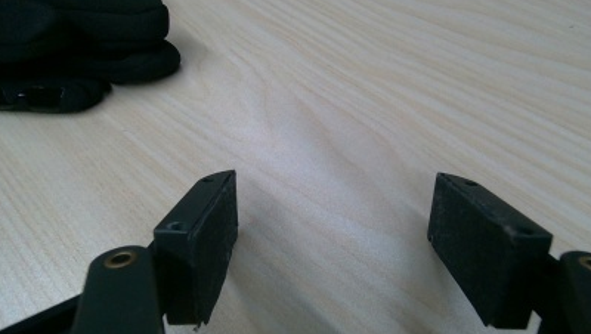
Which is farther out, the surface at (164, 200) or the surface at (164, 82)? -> the surface at (164, 82)
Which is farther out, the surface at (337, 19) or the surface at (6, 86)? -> the surface at (337, 19)
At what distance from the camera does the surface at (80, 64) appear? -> about 13.6 cm
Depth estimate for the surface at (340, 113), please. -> about 13.4 cm
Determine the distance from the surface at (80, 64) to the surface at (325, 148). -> about 10.8 cm
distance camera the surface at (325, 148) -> about 12.5 cm
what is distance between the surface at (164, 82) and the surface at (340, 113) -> about 8.0 cm
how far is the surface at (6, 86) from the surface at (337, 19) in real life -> about 14.8 cm
